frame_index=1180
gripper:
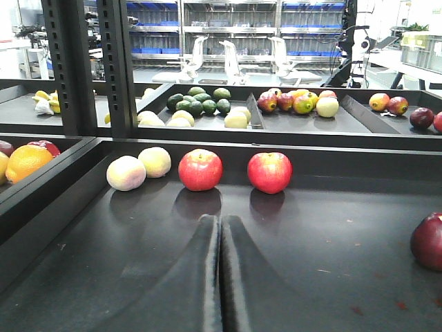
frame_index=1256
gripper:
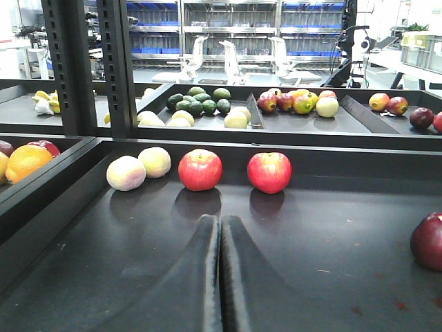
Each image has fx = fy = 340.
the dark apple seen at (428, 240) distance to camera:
19.9 inches.
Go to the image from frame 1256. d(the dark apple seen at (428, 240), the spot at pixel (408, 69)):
83.6 inches.
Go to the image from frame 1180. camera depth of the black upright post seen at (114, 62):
32.9 inches.
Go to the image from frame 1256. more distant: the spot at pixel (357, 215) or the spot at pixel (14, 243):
The spot at pixel (357, 215).
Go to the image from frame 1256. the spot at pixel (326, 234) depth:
24.2 inches.
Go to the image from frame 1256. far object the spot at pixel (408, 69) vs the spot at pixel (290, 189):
The spot at pixel (408, 69).
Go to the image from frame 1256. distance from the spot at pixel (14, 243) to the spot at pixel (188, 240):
10.4 inches.
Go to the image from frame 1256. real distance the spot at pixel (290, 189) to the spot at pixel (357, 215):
6.1 inches.
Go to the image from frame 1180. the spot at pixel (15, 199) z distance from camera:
22.8 inches.
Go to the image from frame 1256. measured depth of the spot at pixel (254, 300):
2.7 inches.
